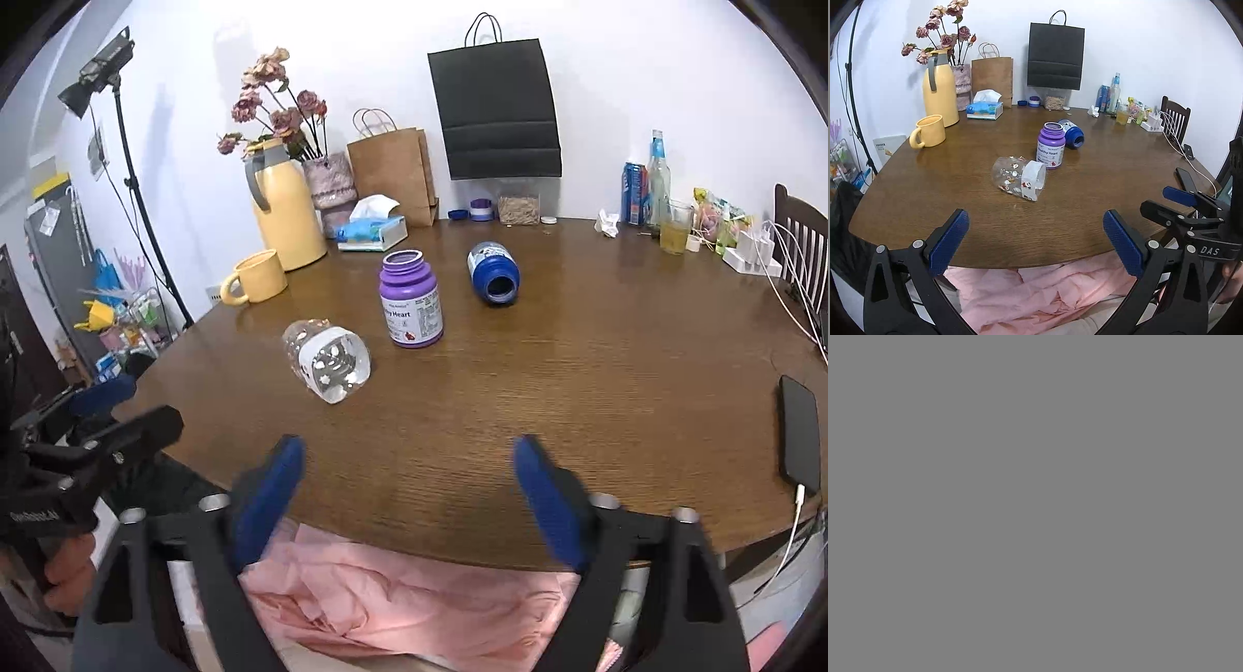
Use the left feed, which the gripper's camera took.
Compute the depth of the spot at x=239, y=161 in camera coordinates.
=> 33.6 in
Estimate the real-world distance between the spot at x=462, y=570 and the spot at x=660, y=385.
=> 9.8 in
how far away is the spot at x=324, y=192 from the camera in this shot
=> 28.8 in
